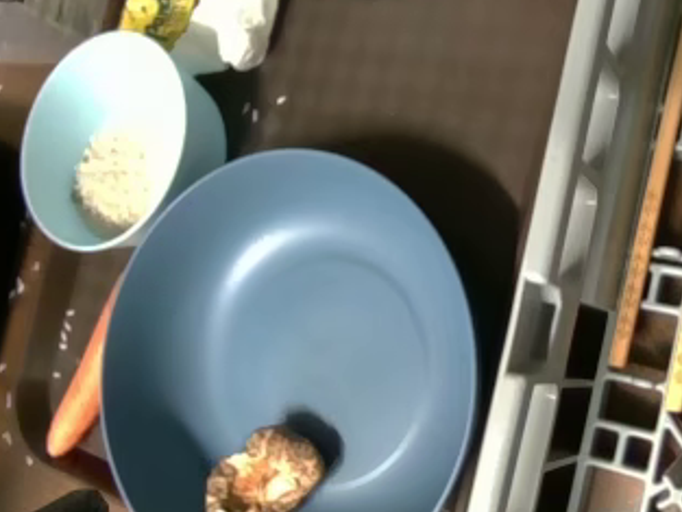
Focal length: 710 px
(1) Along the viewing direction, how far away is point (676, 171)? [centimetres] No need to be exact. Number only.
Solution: 28
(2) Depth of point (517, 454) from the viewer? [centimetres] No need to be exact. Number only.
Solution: 22
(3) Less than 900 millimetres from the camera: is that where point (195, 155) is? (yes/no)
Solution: Yes
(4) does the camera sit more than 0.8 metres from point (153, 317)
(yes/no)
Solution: No
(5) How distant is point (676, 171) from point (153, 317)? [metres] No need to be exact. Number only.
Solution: 0.26
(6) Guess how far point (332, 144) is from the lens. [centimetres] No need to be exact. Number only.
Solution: 38
